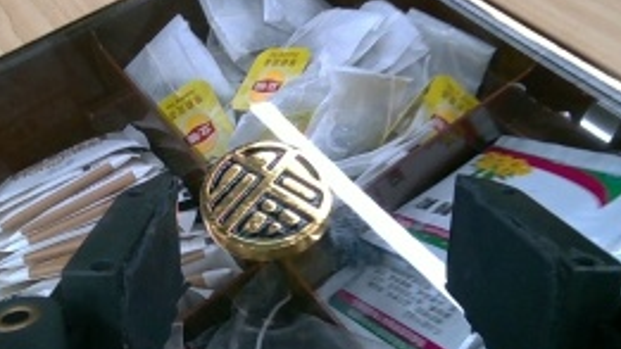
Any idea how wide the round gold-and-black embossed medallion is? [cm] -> Around 3.2 centimetres
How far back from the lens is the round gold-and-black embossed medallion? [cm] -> Around 12.8 centimetres
